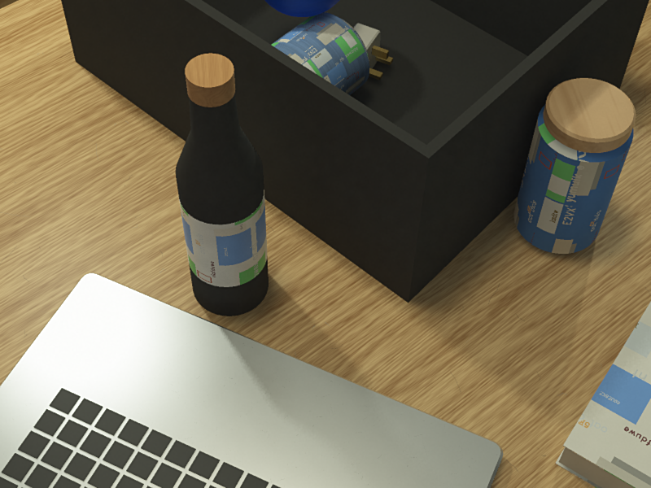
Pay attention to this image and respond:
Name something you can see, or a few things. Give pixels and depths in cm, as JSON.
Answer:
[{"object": "bottle", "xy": [221, 195], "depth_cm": 69.8}]

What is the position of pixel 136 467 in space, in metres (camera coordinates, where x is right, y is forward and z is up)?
(-0.130, 0.721, -0.153)

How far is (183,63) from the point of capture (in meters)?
0.837

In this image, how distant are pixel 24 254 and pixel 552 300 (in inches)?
16.62

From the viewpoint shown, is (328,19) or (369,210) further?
(328,19)

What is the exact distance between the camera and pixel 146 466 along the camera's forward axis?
72.1 cm

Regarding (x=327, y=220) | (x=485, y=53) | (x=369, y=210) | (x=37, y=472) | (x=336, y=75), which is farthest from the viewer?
(x=485, y=53)

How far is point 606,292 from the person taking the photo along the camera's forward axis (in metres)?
0.831

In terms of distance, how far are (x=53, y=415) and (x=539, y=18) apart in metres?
0.546

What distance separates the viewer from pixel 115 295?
80.7 centimetres

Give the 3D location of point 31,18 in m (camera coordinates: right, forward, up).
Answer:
(-0.284, 1.014, 0.218)

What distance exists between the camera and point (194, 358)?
774mm

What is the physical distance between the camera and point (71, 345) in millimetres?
780

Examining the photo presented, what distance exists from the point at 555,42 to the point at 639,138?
216mm

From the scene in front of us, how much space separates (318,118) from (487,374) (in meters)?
0.229

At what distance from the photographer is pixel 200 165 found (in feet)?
2.255

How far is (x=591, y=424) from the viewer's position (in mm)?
728

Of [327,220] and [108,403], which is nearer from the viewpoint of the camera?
[108,403]
